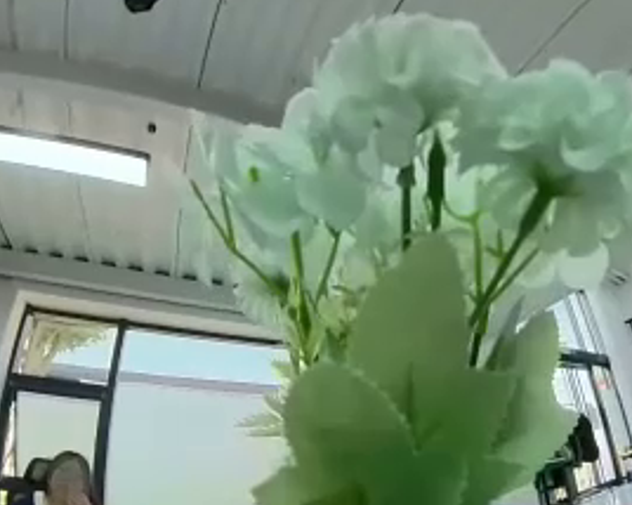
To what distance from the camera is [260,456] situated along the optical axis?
2977mm

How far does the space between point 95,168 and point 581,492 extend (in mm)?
6214

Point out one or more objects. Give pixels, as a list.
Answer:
- pale green flowers (435, 178)

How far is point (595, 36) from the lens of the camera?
1.420 metres

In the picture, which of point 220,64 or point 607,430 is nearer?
point 220,64

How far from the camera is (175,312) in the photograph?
125.48 inches

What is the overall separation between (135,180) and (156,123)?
0.379 m

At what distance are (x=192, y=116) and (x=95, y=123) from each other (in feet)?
2.390

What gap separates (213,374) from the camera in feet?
10.881

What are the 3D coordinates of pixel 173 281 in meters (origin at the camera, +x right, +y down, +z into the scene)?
(-1.287, 0.236, 3.245)

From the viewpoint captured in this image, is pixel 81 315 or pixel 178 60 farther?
pixel 81 315

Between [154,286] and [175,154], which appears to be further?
[154,286]

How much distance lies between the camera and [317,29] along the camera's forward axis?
1644 mm

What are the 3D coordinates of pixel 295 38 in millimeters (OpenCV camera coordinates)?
(-129, -1027, 1686)

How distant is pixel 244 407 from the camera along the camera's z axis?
3.216m

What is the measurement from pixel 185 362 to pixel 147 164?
209.1cm

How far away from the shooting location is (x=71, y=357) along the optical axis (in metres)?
2.983

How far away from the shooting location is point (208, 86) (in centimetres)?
189.1
